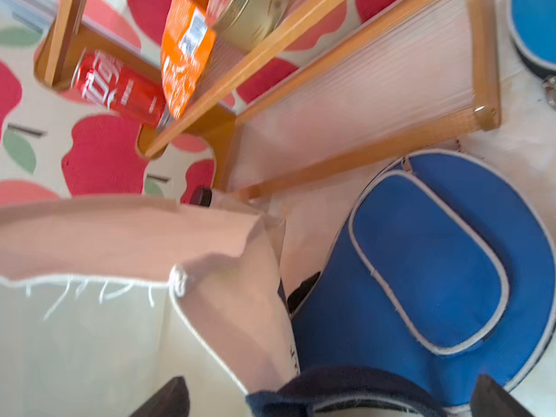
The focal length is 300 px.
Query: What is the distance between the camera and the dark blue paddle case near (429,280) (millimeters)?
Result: 211 mm.
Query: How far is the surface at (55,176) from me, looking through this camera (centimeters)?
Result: 60 cm.
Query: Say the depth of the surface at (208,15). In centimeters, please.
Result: 33 cm.
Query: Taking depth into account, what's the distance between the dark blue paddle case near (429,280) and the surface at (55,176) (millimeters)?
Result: 640 mm.
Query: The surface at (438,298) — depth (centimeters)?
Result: 20 cm.
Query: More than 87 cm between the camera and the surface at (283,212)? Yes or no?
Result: No.
